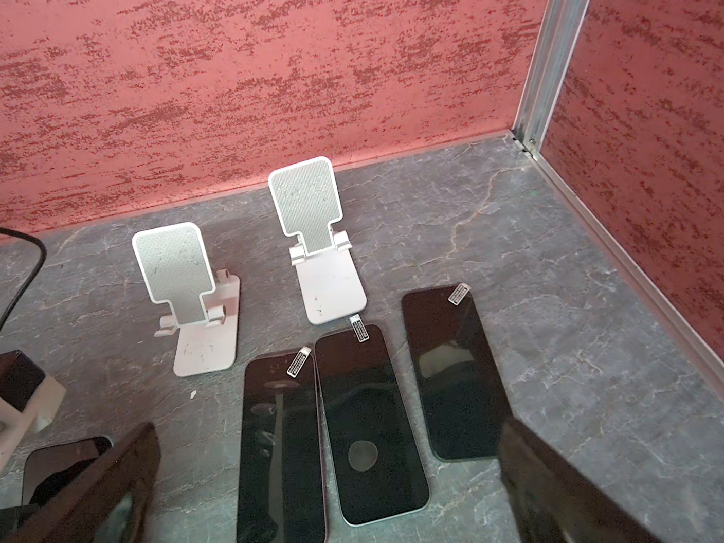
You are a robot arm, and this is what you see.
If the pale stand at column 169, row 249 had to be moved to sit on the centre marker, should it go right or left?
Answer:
right
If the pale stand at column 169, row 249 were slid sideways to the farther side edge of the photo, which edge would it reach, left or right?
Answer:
right
